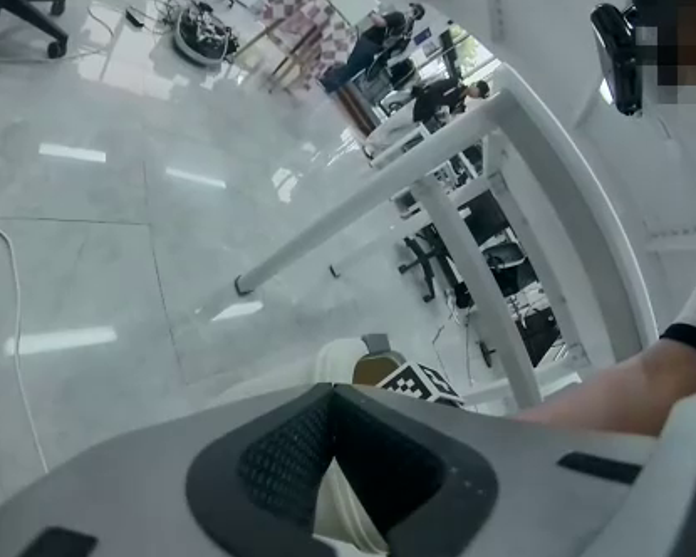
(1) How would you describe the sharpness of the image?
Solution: Slightly blurry and soft.
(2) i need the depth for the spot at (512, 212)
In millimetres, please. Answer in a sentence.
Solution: The range from the camera to the spot at (512, 212) is 796 mm.
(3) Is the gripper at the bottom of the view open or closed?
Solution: The gripper looks closed, with its fingertips meeting.
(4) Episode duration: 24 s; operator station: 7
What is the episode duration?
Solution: The episode duration is 24 s.
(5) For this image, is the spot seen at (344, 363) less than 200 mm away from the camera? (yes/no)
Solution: No
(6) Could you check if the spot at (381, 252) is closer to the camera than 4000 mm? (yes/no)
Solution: Yes
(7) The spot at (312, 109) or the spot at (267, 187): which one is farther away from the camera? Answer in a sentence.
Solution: In terms of distance to the camera, between the spot at (312, 109) and the spot at (267, 187) the larger belongs to the spot at (312, 109).
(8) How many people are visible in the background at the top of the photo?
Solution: Two people are visible in the background.
